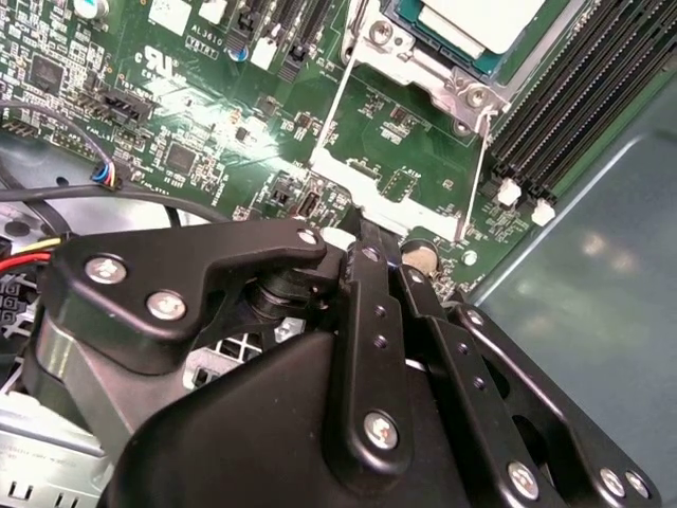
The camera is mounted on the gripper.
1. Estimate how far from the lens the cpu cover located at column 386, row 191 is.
around 20 centimeters
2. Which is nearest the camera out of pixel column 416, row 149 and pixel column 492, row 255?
pixel column 416, row 149
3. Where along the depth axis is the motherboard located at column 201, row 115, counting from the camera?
around 18 centimeters
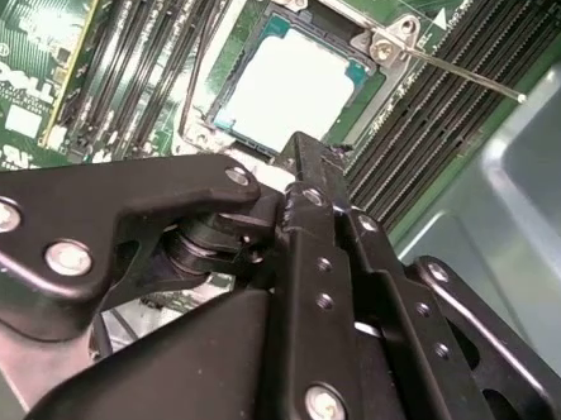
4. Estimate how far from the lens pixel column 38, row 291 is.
around 6 centimeters
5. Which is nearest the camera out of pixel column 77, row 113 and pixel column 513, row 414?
pixel column 513, row 414
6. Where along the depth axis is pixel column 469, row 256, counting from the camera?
around 21 centimeters
